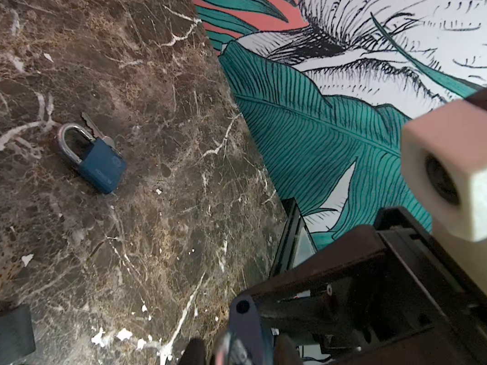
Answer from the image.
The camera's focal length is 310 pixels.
For a person standing where the camera is and facing the same way, which hand, left or right, is farther from the blue padlock? Right
Would the horizontal pixel coordinate of the centre be larger than that of the blue padlock? Yes
